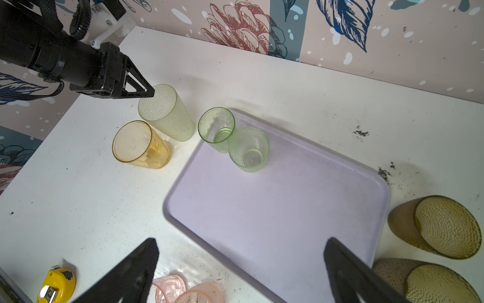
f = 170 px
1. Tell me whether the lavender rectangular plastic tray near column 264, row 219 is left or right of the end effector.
Right
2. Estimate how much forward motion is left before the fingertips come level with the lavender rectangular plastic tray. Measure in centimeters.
Approx. 17.4 centimetres
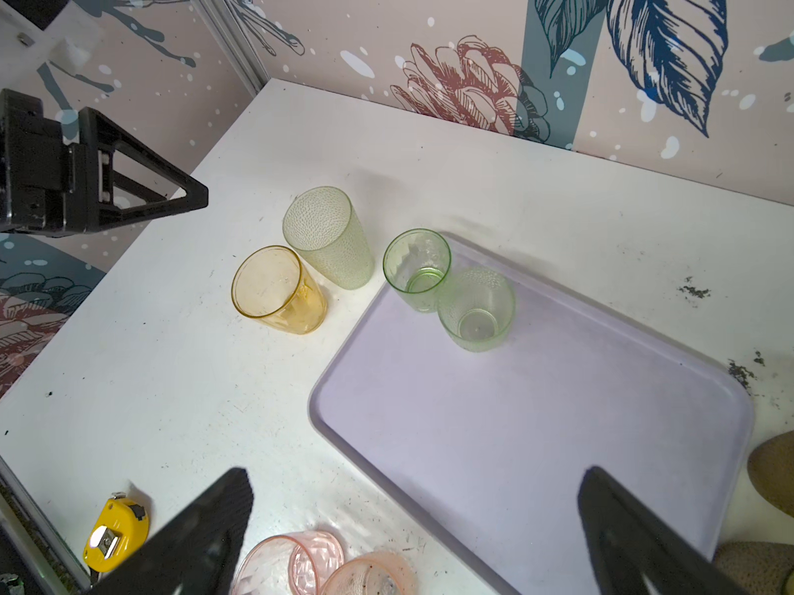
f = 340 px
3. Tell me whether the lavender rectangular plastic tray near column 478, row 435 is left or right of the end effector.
Right
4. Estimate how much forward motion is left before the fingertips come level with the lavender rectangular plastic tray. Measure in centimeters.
Approx. 18.5 centimetres
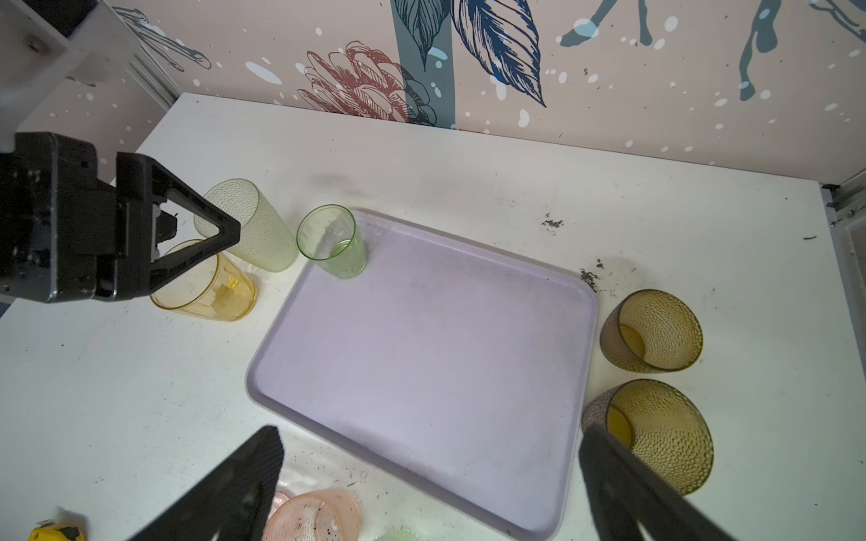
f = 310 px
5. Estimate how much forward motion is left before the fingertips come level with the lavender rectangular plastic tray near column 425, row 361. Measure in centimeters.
Approx. 21.9 centimetres
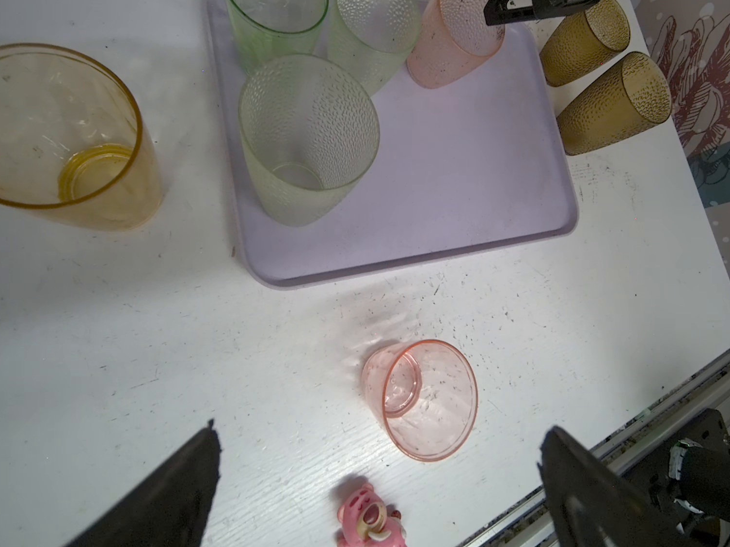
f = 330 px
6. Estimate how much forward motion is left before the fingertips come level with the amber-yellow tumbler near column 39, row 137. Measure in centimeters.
Approx. 15.7 centimetres
